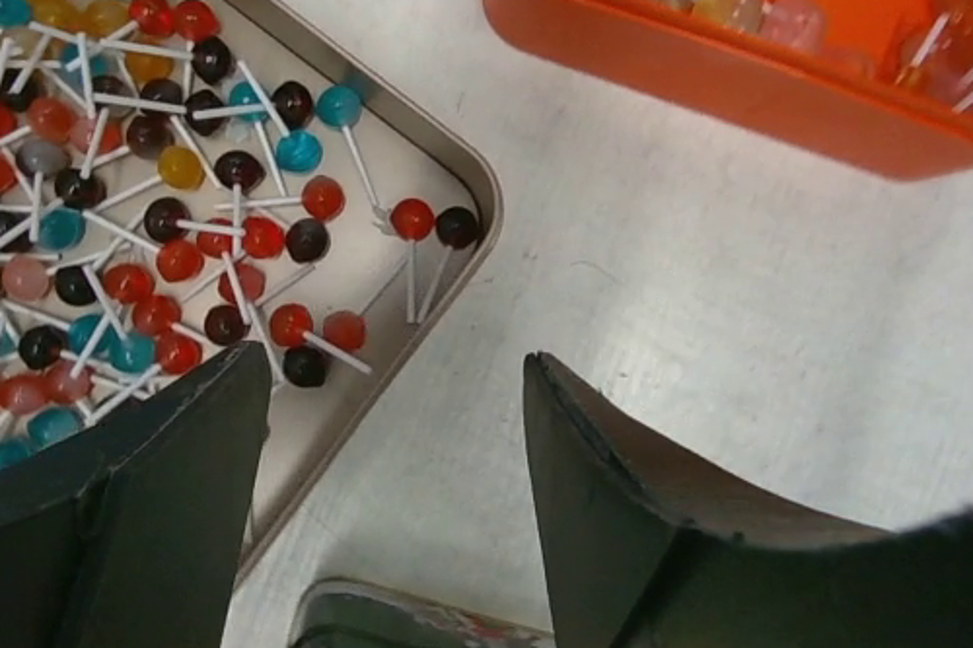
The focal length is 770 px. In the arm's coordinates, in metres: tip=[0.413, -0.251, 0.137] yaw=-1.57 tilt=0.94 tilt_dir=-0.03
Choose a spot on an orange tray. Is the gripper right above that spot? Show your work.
Orange tray: at (864, 123)
Going straight down, the gripper lands at: (395, 351)
Gap right in the image ≈ 0.147 m
Gap up in the image ≈ 0.072 m
Image right, in the arm's axes = (cos(yaw), sin(yaw)) = (cos(-1.57), sin(-1.57)) = (0.001, -1.000)
Image up, in the arm's axes = (-sin(yaw), cos(yaw)) = (1.000, 0.001)
Move = gap right · image right + gap up · image up = 0.147 · (0.001, -1.000) + 0.072 · (1.000, 0.001) = (0.072, -0.147) m
New position = tip + move = (0.413, -0.251) + (0.072, -0.147) = (0.485, -0.398) m
Length of the move = √(0.072² + (-0.147)²) = 0.164 m
Lined up (within 0.02 m)? 0.164 ≥ 0.02, so no
